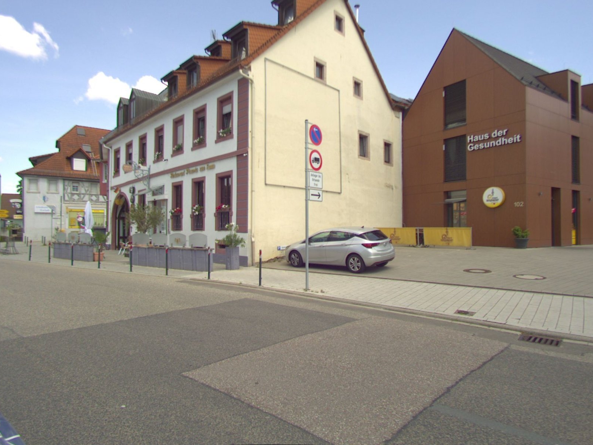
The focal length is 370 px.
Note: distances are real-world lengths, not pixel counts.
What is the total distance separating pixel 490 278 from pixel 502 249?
235 inches

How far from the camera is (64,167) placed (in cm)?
4257

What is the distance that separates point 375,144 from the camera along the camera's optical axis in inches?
852

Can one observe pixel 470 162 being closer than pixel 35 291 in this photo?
No

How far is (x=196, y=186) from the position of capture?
700 inches

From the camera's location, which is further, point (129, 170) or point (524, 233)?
point (129, 170)

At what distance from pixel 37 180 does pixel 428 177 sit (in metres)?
41.2

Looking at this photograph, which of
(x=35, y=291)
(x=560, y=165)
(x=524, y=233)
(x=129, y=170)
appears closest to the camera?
(x=35, y=291)

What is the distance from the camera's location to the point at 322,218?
704 inches

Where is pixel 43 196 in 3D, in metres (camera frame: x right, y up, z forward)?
(-28.75, 2.86, 40.48)

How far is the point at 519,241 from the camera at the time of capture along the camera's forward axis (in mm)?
18194

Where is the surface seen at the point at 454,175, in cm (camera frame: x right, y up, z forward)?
(877, 256, 2110)

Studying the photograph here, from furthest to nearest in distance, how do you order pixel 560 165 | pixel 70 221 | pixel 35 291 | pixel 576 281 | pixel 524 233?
pixel 70 221
pixel 560 165
pixel 524 233
pixel 576 281
pixel 35 291

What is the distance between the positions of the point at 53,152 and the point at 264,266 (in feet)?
139

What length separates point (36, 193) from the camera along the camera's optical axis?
40.0 m

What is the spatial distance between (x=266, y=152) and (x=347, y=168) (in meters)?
5.65

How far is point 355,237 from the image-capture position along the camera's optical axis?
40.4 ft

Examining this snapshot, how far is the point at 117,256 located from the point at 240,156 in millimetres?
9325

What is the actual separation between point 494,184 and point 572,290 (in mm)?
11334

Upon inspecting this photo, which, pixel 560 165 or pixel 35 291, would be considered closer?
pixel 35 291

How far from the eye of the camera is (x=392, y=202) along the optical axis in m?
22.6

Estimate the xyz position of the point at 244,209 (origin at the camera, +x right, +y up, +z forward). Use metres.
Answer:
(-2.10, 0.52, 14.75)

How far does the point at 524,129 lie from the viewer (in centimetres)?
1795
